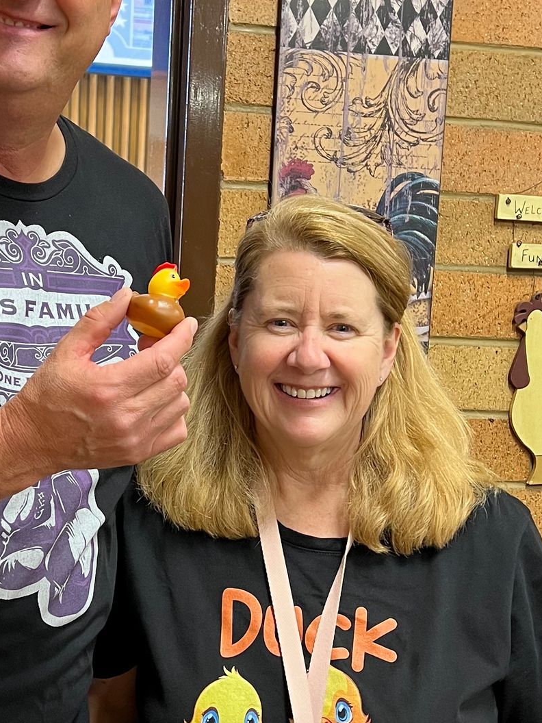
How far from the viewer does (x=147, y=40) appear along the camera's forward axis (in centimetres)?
677

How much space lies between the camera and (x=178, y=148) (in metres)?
1.81

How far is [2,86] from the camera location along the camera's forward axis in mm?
1191

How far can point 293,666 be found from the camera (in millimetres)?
1260

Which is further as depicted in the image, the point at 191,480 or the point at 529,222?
the point at 529,222

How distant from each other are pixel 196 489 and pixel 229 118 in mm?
694

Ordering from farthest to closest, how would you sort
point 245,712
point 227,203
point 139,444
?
point 227,203, point 245,712, point 139,444

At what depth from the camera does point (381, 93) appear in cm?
189

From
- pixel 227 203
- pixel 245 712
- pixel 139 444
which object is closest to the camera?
pixel 139 444

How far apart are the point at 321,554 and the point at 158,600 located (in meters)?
0.19

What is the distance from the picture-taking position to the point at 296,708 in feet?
4.08

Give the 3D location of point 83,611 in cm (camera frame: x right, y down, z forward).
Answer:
(-20, 27, 127)

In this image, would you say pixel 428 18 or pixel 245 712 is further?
pixel 428 18

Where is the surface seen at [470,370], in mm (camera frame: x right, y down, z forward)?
(319, 16, 1977)

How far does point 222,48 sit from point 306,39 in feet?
0.43

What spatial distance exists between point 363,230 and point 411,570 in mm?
373

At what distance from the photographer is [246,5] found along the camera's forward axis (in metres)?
1.81

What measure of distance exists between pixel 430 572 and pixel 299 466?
0.60 ft

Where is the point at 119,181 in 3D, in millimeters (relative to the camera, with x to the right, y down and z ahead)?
(-184, -217, 1459)

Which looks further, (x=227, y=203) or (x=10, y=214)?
(x=227, y=203)

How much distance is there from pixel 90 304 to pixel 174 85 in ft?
2.05

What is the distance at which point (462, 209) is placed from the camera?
1962 mm

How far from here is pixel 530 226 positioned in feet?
6.55
